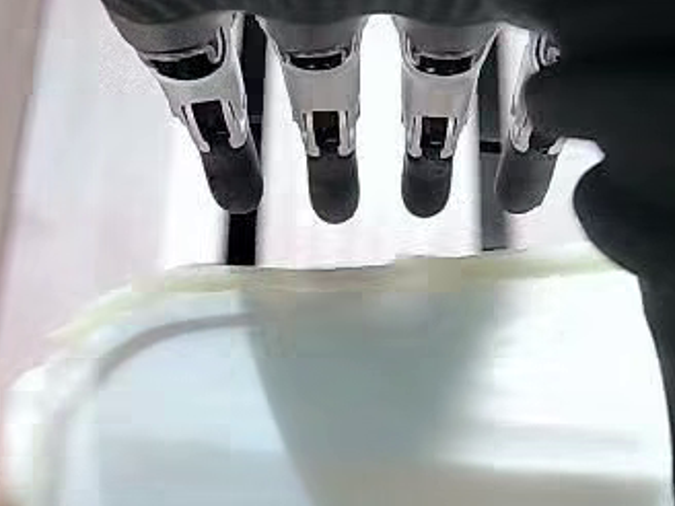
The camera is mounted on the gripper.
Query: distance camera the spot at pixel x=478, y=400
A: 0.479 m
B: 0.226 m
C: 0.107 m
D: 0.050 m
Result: C
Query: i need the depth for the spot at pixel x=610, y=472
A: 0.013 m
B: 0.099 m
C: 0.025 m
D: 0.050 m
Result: B
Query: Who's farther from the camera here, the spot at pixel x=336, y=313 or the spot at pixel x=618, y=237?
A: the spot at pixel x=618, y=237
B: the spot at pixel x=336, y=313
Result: B
